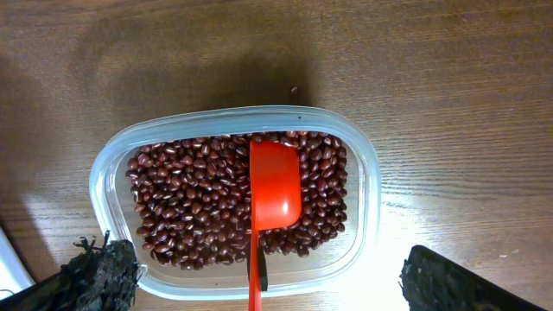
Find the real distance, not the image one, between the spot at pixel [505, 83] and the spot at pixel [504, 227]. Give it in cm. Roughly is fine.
About 13 cm.
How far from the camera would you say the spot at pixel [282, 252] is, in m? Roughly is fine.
About 0.19 m.
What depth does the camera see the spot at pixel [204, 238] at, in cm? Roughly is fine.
About 19 cm.
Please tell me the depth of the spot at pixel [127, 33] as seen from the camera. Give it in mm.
About 192 mm.
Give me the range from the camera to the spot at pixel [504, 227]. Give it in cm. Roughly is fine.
About 25 cm.
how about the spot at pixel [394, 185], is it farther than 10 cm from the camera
Yes.
